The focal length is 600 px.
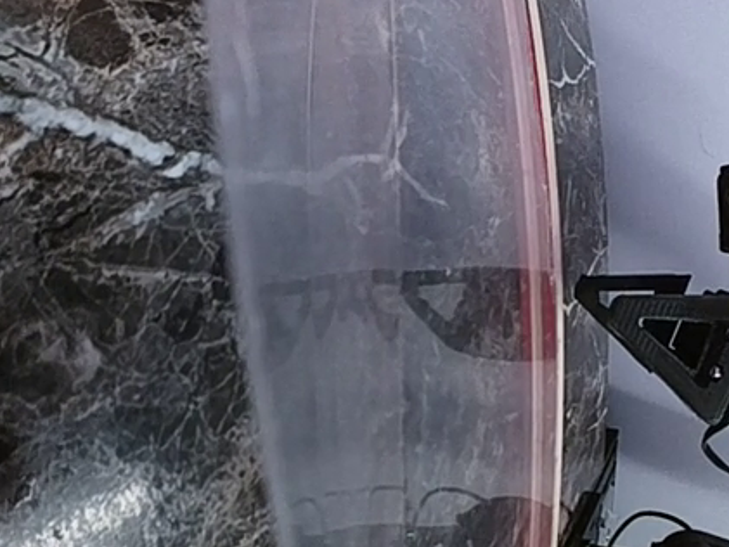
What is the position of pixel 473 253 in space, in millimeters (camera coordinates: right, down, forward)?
(49, -9, 266)

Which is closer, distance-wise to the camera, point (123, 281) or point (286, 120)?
point (123, 281)

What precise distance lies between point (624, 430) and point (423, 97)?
0.558 metres

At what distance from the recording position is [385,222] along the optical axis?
20.3 cm

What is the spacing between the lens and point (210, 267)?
13.9 cm

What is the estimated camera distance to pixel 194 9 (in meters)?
0.132

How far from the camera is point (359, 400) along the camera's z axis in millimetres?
192

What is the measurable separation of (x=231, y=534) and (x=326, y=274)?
7.9 cm

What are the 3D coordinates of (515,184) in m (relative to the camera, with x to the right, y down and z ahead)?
(0.081, -0.048, 0.311)

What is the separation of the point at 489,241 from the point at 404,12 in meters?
0.118

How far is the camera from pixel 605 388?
554 mm

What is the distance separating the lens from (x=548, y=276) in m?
0.346

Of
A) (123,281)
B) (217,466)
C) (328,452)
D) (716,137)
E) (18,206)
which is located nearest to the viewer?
(18,206)

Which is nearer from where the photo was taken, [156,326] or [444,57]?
[156,326]

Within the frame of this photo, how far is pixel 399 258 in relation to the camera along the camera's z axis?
21.2cm

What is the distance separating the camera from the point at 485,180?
0.912 feet

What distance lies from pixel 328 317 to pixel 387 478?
7.0cm

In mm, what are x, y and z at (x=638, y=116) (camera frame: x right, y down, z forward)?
(280, -163, 554)

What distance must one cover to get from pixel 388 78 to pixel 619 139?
449mm

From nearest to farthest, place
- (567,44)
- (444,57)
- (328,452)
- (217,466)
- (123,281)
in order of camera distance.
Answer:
(123,281)
(217,466)
(328,452)
(444,57)
(567,44)

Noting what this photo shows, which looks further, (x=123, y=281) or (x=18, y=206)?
(x=123, y=281)

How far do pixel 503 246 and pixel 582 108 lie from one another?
23.0 cm

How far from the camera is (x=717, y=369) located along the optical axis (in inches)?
10.24
